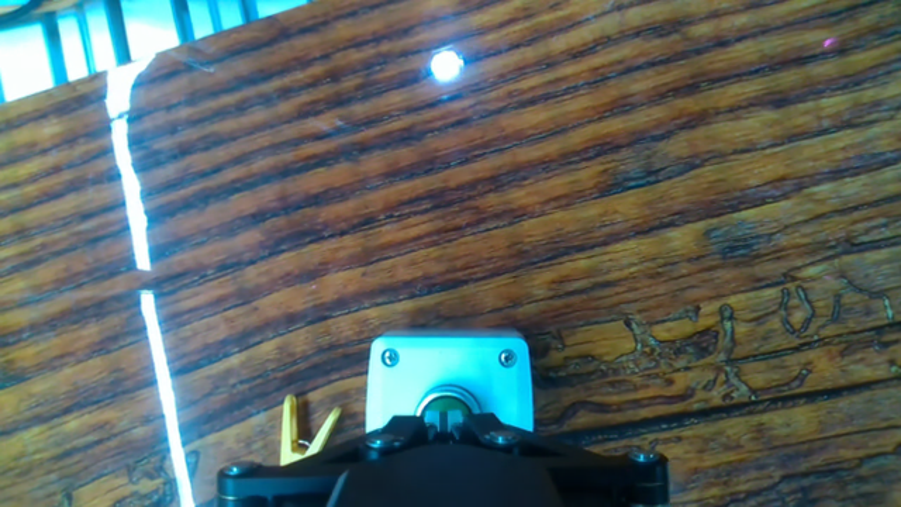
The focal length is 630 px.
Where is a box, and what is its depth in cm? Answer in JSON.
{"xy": [451, 380], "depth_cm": 27.9}
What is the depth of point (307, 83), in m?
0.371
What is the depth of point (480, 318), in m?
0.357
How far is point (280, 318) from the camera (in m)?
0.363
